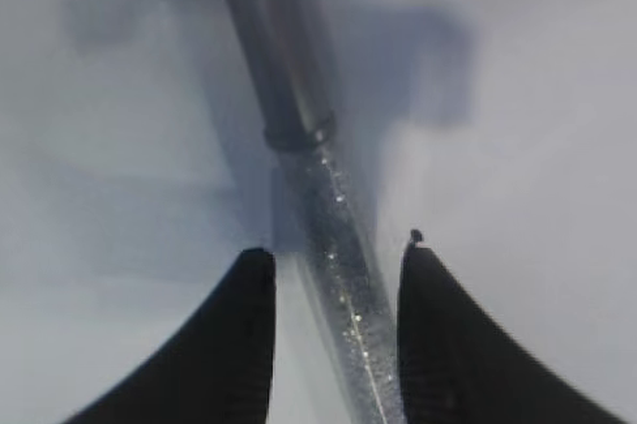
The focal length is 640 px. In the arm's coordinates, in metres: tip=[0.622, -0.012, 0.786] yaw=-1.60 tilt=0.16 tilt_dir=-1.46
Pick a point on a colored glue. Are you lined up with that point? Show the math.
Colored glue: at (326, 226)
Where the gripper would land: (330, 264)
Offset right in the image ≈ 0.000 m
Offset up in the image ≈ 0.008 m
Image right, in the arm's axes = (cos(yaw), sin(yaw)) = (cos(-1.60), sin(-1.60)) = (-0.029, -1.000)
Image up, in the arm's axes = (-sin(yaw), cos(yaw)) = (1.000, -0.029)
Move = offset right × image right + offset up × image up = 0.000 × (-0.029, -1.000) + 0.008 × (1.000, -0.029) = (0.008, 0.000) m
Goal = tip + move = (0.622, -0.012) + (0.008, 0.000) = (0.630, -0.012) m
Length of the move = √(0.008² + 0.000²) = 0.008 m
Lined up (within 0.02 m)? 0.008 < 0.02, so yes
